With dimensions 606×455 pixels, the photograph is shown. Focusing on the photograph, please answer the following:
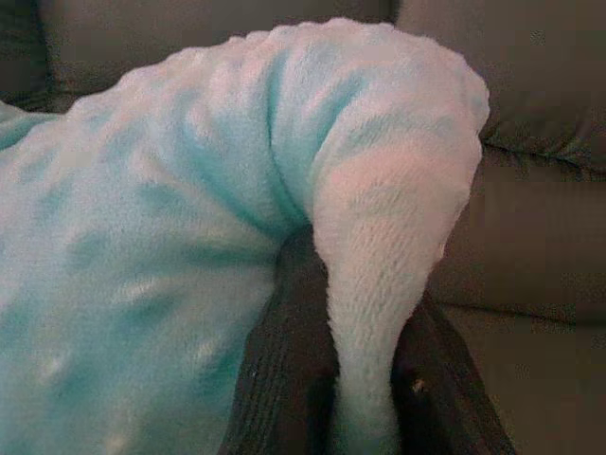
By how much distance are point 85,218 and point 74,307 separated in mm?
20

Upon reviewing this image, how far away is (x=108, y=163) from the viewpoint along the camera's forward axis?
9.6cm

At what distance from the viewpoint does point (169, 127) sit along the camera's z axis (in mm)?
101

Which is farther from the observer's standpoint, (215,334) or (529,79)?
(529,79)

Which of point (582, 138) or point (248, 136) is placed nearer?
point (248, 136)

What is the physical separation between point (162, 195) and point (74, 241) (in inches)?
0.84

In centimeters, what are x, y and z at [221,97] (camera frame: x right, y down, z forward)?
(-2.3, -3.4, 10.3)

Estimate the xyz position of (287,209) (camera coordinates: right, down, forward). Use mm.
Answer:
(-5, -3, 98)

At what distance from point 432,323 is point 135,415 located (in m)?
0.06

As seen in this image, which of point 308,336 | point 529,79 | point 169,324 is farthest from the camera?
point 529,79

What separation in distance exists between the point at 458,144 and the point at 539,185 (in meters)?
0.57

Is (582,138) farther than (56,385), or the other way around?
(582,138)

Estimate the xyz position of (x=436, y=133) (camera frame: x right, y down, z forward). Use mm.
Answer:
(26, -17, 75)

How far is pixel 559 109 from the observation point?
0.52 m

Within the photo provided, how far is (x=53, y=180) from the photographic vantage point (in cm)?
9.7

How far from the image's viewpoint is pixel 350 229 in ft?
0.21

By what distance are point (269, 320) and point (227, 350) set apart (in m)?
0.02

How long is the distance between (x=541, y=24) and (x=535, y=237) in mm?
284

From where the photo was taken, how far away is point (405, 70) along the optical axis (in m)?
0.09

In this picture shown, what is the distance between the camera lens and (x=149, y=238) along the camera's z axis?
85mm

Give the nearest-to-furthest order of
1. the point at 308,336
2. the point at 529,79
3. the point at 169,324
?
the point at 308,336
the point at 169,324
the point at 529,79

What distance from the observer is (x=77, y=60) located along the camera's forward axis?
556mm

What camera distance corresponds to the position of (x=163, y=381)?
2.99 inches
